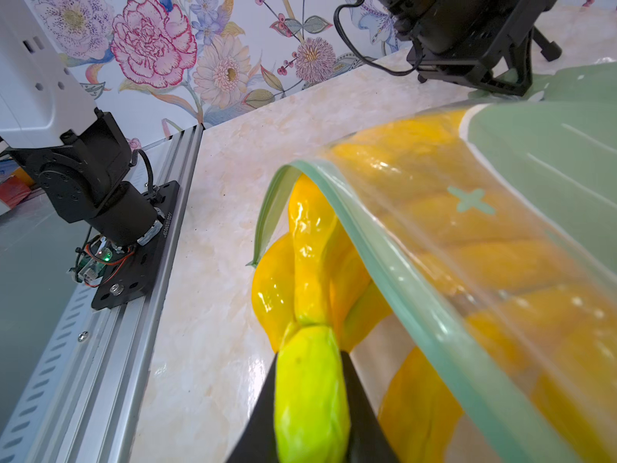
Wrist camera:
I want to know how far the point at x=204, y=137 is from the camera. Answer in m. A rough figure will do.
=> 0.53
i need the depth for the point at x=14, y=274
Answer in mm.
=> 417
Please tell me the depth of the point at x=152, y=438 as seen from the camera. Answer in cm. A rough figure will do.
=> 20
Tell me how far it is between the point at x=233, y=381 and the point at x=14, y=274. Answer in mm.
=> 446
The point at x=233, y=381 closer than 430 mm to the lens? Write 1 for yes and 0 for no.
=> 1
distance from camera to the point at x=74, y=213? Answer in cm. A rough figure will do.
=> 28
